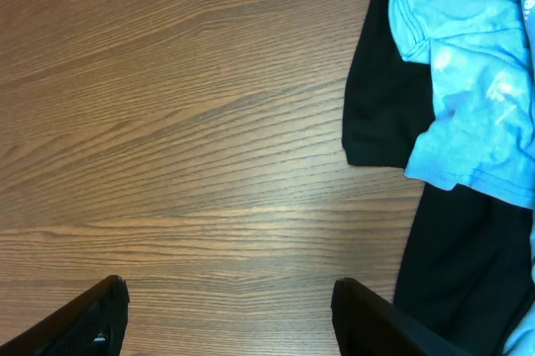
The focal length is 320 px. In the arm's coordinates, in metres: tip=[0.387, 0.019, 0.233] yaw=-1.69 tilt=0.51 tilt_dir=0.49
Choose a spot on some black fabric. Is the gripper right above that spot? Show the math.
Black fabric: at (388, 112)
Spot straight below the gripper: (301, 207)
Error right in the picture ~ 0.077 m
Error up in the picture ~ 0.091 m
Picture right, in the arm's axes = (cos(yaw), sin(yaw)) = (cos(-1.69), sin(-1.69)) = (-0.119, -0.993)
Picture up, in the arm's axes = (-sin(yaw), cos(yaw)) = (0.993, -0.119)
Move = error right * picture right + error up * picture up = 0.077 * (-0.119, -0.993) + 0.091 * (0.993, -0.119) = (0.081, -0.087) m
Target = tip + move = (0.387, 0.019) + (0.081, -0.087) = (0.468, -0.068) m
Length of the move = sqrt(0.081**2 + (-0.087)**2) = 0.119 m
Lined up (within 0.02 m)? 0.119 >= 0.02, so no
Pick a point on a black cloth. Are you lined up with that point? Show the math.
Black cloth: at (466, 292)
Spot straight below the gripper: (301, 207)
Error right in the picture ~ 0.142 m
Error up in the picture ~ -0.066 m
Picture right, in the arm's axes = (cos(yaw), sin(yaw)) = (cos(-1.69), sin(-1.69)) = (-0.119, -0.993)
Picture up, in the arm's axes = (-sin(yaw), cos(yaw)) = (0.993, -0.119)
Move = error right * picture right + error up * picture up = 0.142 * (-0.119, -0.993) + (-0.066) * (0.993, -0.119) = (-0.082, -0.133) m
Target = tip + move = (0.387, 0.019) + (-0.082, -0.133) = (0.305, -0.114) m
Length of the move = sqrt((-0.082)**2 + (-0.133)**2) = 0.156 m
Lined up (within 0.02 m)? 0.156 >= 0.02, so no
